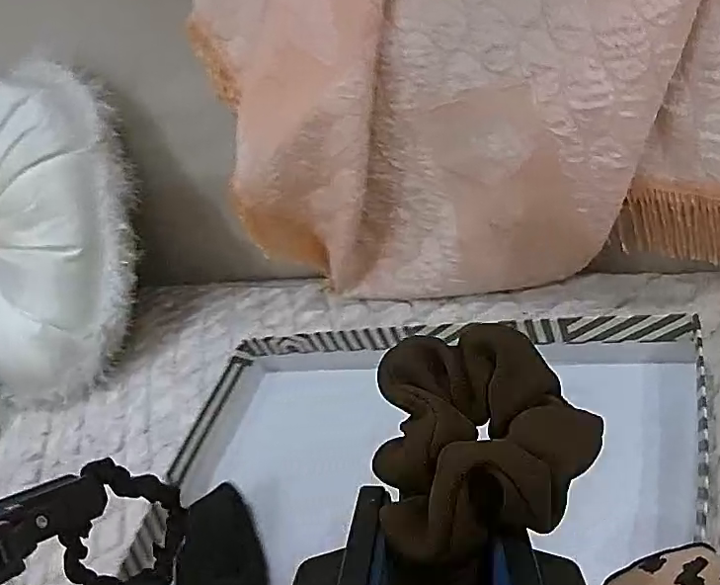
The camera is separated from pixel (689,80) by 27.4 cm.
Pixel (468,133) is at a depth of 37.5 cm.
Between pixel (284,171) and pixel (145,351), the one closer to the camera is pixel (284,171).
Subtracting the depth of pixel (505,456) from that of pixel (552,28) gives 20.5 cm.
